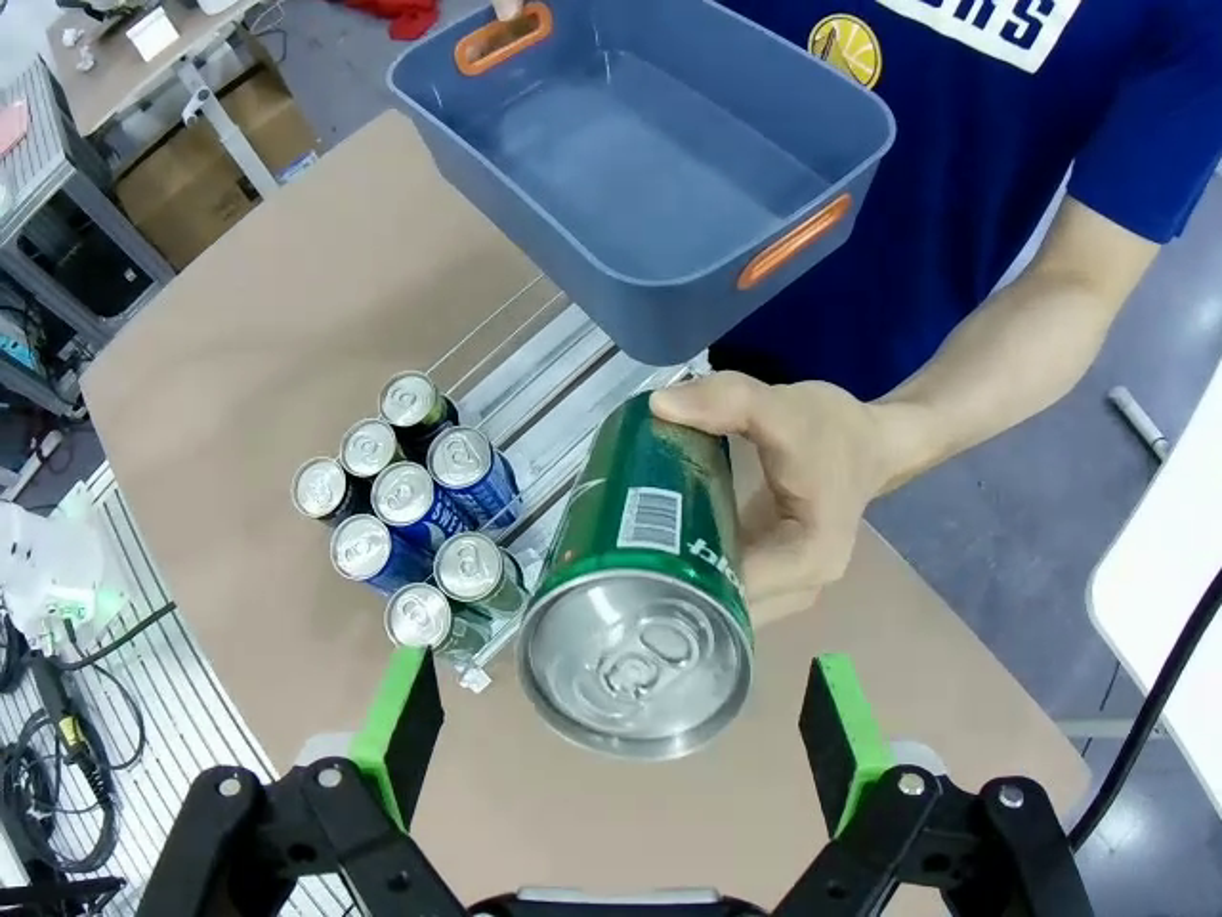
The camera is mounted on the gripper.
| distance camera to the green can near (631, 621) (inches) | 7.4 |
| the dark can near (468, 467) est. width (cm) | 5.0 |
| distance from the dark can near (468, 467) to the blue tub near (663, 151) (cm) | 27.4 |
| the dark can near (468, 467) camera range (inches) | 20.6 |
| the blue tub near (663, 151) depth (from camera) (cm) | 43.4 |
